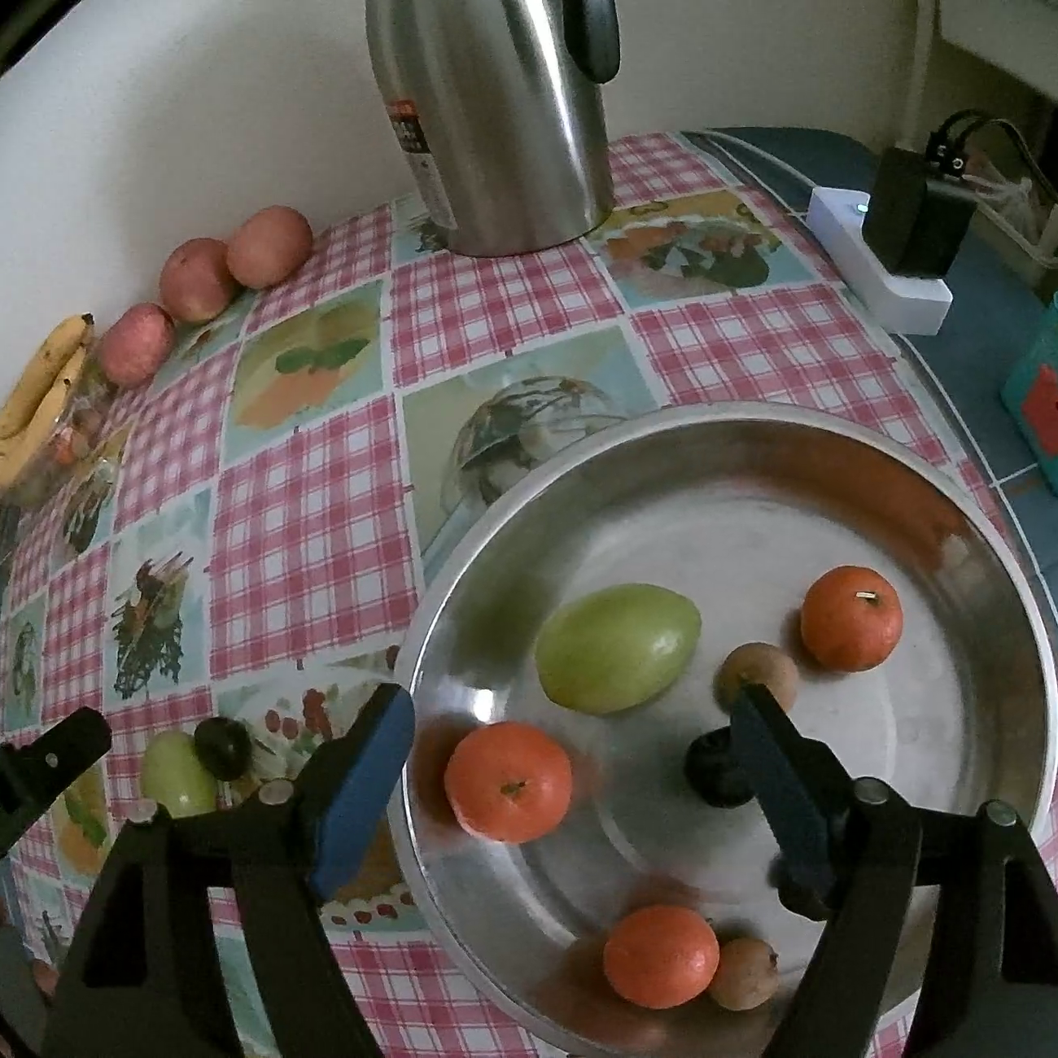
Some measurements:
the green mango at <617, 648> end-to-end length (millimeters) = 54
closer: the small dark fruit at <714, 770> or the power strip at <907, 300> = small dark fruit
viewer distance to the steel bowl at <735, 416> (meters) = 0.17
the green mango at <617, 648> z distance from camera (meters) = 0.14
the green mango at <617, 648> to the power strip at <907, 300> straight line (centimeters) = 23
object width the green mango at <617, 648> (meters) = 0.04
